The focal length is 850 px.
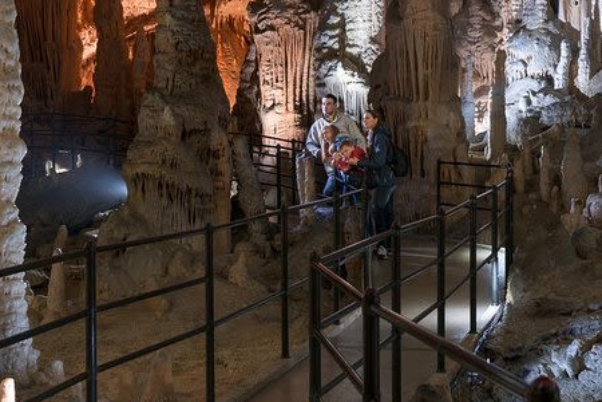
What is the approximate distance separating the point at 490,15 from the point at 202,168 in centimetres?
1351

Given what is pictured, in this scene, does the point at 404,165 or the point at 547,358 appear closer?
the point at 547,358

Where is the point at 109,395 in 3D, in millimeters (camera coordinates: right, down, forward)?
(-1531, 1550, 6865)

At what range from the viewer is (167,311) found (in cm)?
982

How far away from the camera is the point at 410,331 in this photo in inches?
82.5

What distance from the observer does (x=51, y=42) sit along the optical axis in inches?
791

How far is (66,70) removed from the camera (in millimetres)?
20237

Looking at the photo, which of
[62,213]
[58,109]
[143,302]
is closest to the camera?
[143,302]

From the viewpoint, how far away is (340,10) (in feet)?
57.0

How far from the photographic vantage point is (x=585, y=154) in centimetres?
1602

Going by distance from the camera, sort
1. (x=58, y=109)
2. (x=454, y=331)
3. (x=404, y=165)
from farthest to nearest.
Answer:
(x=58, y=109)
(x=404, y=165)
(x=454, y=331)

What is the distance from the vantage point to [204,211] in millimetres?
11382

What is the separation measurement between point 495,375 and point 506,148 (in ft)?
52.8

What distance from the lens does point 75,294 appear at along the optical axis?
11658 millimetres

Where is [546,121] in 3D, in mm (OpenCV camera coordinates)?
(5455, -1769, 18679)

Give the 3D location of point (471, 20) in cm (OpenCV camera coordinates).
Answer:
(457, -482, 2240)

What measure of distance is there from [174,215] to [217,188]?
2.71 feet

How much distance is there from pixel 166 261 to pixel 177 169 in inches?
50.6

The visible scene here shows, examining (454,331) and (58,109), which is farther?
(58,109)

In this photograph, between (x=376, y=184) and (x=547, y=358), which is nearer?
(x=547, y=358)

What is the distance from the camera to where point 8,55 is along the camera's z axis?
7.76 m

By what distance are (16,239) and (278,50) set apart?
10.7 m

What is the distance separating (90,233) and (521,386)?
14.6m
